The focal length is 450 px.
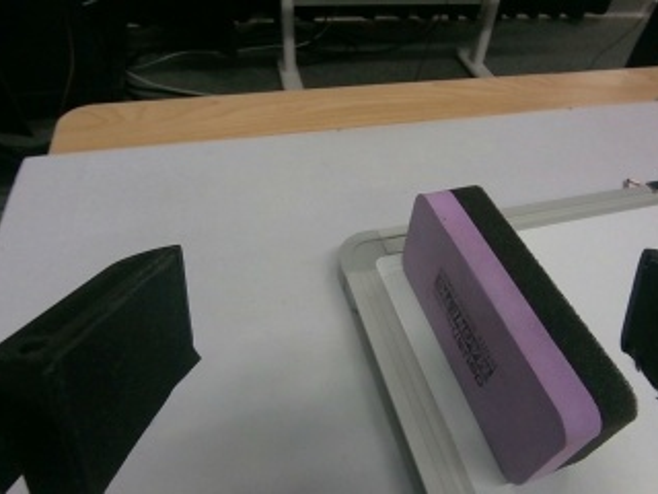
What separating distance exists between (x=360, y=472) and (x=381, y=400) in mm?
30

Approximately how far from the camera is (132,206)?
0.262 meters

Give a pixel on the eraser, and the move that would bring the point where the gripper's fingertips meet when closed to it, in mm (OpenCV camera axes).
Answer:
(502, 340), offset (39, 23, 31)

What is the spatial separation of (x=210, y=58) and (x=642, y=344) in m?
1.926

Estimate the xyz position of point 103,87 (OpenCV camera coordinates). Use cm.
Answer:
(-61.4, -43.7, 127.0)

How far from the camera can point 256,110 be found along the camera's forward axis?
372mm

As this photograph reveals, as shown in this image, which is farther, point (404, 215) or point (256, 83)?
point (256, 83)

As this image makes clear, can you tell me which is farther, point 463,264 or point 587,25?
point 587,25

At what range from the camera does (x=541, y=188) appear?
0.281 m

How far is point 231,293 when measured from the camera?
22.1 centimetres

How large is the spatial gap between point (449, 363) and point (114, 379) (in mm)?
145

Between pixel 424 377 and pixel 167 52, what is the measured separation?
190.7 centimetres

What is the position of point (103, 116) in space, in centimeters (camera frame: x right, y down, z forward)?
(-17.5, -10.2, 36.2)

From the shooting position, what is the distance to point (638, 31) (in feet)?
7.273

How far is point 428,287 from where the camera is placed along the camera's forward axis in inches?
7.59

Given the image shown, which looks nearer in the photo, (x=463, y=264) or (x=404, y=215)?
(x=463, y=264)

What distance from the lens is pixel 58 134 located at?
34.4 cm

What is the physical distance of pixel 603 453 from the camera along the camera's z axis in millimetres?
162
